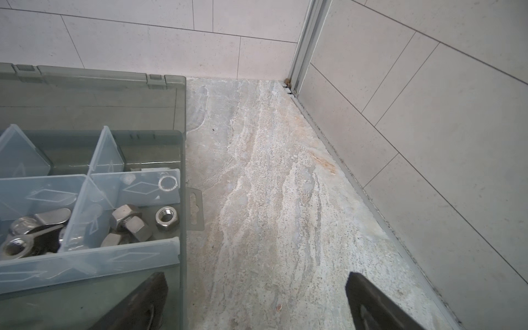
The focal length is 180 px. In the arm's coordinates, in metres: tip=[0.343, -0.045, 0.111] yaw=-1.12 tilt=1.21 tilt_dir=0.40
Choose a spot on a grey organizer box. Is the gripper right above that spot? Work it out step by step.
Grey organizer box: pixel (44, 182)
Where the gripper would land: (236, 315)
Gap right in the image ~ -0.166 m
Gap up in the image ~ 0.073 m
Image right, in the arm's axes = (cos(yaw), sin(yaw)) = (cos(-1.12), sin(-1.12)) = (0.436, -0.900)
Image up, in the arm's axes = (-sin(yaw), cos(yaw)) = (0.900, 0.436)
Move = gap right * image right + gap up * image up = -0.166 * (0.436, -0.900) + 0.073 * (0.900, 0.436) = (-0.007, 0.181) m
Target = tip + move = (0.343, -0.045) + (-0.007, 0.181) = (0.336, 0.136) m
Length of the move = sqrt((-0.007)**2 + 0.181**2) = 0.181 m
Lined up (within 0.02 m)? 0.181 >= 0.02, so no
